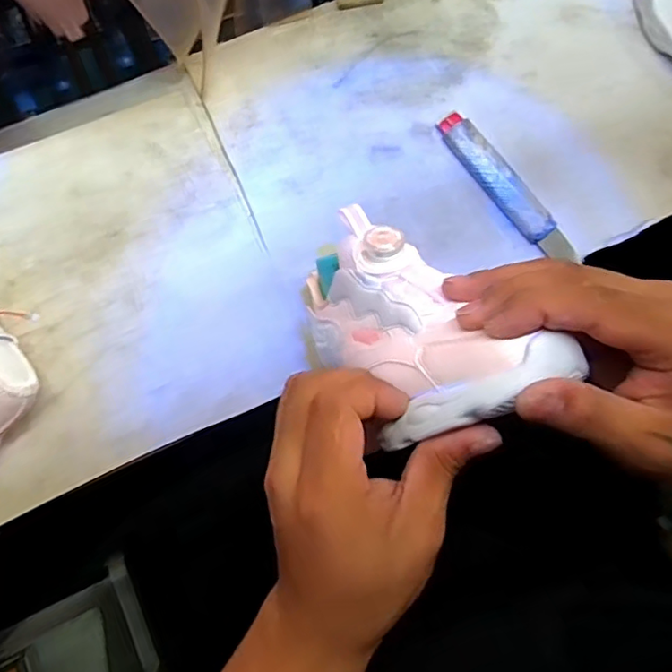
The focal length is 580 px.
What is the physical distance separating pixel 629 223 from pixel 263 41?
0.336 m

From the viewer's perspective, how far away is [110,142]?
44.6cm

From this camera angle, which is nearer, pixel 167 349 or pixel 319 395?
pixel 319 395

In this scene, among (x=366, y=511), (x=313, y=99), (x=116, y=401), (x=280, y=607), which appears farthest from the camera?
(x=313, y=99)

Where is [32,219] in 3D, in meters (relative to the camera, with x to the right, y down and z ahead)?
(-0.241, -0.092, 0.432)

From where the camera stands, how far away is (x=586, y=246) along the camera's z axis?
48.4cm

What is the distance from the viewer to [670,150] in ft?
1.650

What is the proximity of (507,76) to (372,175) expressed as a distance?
15.1cm

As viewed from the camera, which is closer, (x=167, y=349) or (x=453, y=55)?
(x=167, y=349)

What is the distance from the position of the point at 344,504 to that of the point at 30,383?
0.821 ft

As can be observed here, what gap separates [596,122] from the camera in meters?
0.500

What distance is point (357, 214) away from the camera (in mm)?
362

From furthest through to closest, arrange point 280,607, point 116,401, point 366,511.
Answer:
1. point 116,401
2. point 280,607
3. point 366,511

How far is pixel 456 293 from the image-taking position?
1.036 ft

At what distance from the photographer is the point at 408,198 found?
47.0cm

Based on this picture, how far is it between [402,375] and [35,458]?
28.5 centimetres

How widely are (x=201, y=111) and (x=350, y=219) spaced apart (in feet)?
0.636

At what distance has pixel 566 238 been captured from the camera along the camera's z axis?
1.579 ft

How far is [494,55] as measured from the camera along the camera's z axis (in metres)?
0.493

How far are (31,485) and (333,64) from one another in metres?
0.409

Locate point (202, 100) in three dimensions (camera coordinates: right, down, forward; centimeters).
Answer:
(-11.3, -19.9, 46.0)

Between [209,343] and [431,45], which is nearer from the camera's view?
[209,343]

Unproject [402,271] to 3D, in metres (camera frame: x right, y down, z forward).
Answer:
(0.038, -0.039, 0.340)
